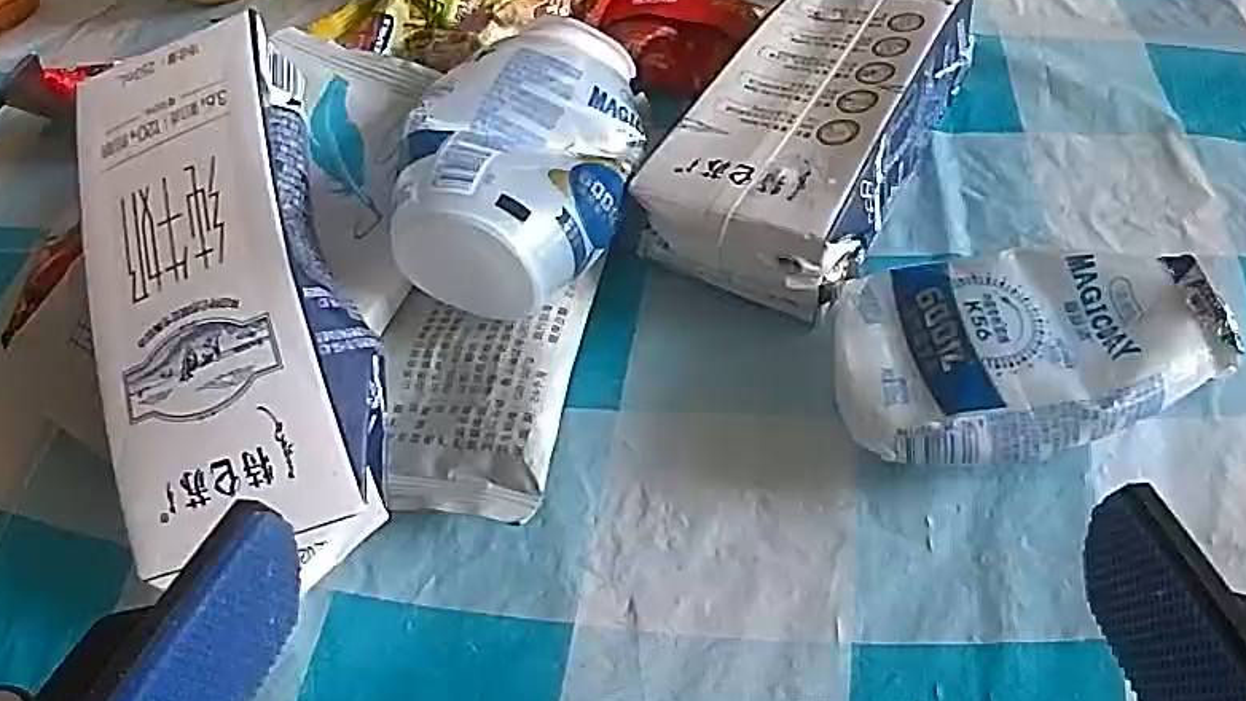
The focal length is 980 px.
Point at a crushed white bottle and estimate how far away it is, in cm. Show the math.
Location: (513, 174)
Edges: (408, 130), (622, 203)
Apparent span = √((622 − 408)² + (203 − 130)²) = 226 px
Real span ≈ 5.6 cm
Distance from the camera = focal length × real span / apparent span = 980 × 5.6 / 226 = 24.3 cm
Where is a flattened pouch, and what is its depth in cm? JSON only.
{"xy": [1026, 356], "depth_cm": 20.6}
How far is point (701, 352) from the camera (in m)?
0.24
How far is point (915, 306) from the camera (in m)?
0.22
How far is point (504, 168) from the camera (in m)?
0.23
